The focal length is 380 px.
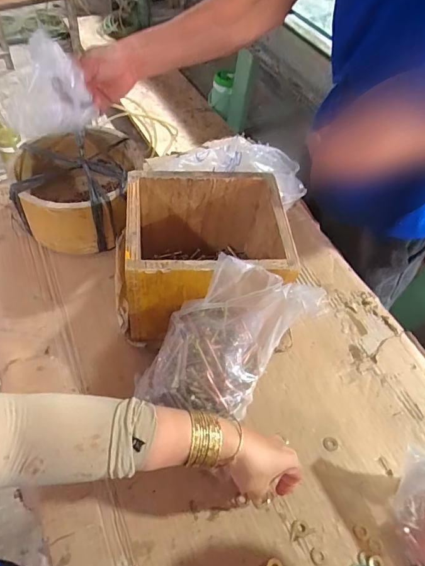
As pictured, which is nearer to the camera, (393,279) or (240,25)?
(240,25)

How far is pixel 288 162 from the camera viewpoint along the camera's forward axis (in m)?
0.77

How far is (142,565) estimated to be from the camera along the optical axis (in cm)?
40.0

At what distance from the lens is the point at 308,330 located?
2.054 feet

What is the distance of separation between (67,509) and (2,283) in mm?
383

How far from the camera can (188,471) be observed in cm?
46.8

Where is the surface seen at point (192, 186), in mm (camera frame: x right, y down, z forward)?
(-30, -138, 557)

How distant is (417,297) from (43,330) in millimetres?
1400

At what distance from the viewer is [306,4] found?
6.564ft

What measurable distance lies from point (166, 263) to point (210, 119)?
233.9 cm

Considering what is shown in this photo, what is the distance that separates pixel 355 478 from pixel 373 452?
1.84 inches

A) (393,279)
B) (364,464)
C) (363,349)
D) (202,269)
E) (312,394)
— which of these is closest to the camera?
(202,269)

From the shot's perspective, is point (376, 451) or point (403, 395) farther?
point (403, 395)

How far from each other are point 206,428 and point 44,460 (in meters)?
0.15

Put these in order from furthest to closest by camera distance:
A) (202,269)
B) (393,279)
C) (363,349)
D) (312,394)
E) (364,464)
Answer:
(393,279)
(363,349)
(312,394)
(364,464)
(202,269)

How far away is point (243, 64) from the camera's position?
225.4 cm

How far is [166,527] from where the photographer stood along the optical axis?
1.397ft

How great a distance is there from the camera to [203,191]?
0.57 metres

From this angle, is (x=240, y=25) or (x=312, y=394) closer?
(x=312, y=394)

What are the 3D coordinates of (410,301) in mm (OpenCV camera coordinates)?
(750, 75, 1527)

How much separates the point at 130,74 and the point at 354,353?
0.59m

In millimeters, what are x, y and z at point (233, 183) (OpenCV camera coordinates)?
(28, -142, 562)

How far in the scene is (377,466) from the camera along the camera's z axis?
50.9 centimetres
